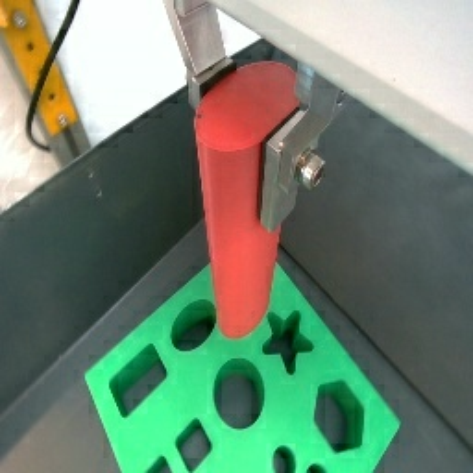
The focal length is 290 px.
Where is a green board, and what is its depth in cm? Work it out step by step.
Location: (187, 412)
Edge pixels: (89, 369), (359, 369)
Size in the image = 359 - 89 = 270 px
Actual size ~ 28.5 cm
Distance = focal length * actual size / size in the image = 290 * 28.5 / 270 = 30.6 cm
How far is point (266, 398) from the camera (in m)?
0.291
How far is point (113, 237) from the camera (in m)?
0.351
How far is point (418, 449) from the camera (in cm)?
32.0
